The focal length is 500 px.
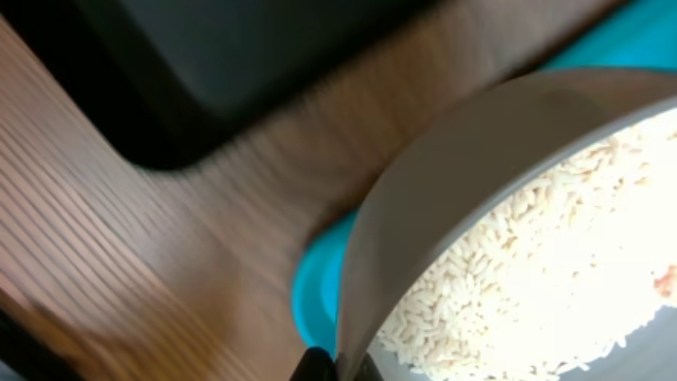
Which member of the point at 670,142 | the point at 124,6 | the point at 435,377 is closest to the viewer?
the point at 670,142

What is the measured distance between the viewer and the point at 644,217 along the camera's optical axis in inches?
4.56

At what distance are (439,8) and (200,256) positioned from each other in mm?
170

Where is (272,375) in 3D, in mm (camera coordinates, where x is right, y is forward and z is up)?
(-39, 287, -108)

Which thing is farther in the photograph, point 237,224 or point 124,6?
point 237,224

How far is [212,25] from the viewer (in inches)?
8.59

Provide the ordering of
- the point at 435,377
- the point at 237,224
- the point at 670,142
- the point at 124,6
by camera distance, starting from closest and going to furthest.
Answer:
1. the point at 670,142
2. the point at 435,377
3. the point at 124,6
4. the point at 237,224

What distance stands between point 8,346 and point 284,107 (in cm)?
19.6

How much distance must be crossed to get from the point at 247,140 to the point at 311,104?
0.04 meters

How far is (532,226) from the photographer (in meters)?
0.12

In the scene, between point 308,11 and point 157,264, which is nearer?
point 308,11

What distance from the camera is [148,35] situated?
0.22m

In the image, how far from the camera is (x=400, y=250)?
7.9cm

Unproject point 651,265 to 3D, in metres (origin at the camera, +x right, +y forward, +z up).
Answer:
(0.078, 0.123, -0.019)

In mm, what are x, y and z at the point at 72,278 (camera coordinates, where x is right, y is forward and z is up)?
(-143, 265, -47)

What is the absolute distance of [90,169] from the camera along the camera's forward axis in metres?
0.24

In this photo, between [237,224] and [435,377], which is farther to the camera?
[237,224]

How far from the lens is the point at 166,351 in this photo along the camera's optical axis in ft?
0.92

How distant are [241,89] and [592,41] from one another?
6.04 inches

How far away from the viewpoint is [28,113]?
0.768ft

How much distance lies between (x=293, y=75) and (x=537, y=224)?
0.466 ft

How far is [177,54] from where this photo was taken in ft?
0.73

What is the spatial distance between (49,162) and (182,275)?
86 mm
